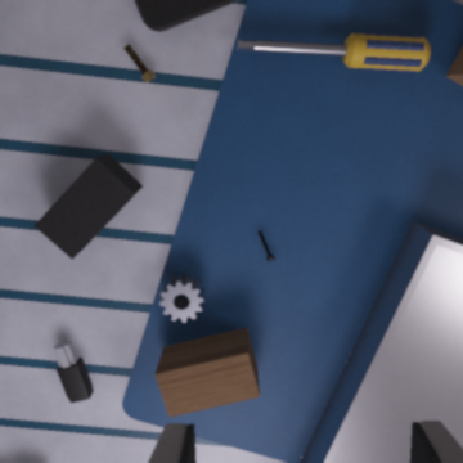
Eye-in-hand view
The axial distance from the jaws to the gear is 22 centimeters.
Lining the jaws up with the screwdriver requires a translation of 5 centimeters to the right and 11 centimeters up.
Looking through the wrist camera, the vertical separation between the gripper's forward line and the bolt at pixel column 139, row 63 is 11 centimeters up.
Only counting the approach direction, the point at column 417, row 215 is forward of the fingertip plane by 23 centimeters.
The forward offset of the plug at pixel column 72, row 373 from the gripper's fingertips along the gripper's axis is 22 centimeters.
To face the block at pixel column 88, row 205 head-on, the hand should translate 11 centimeters to the left and 2 centimeters up.
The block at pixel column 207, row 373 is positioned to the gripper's left.
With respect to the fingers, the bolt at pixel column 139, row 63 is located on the left.
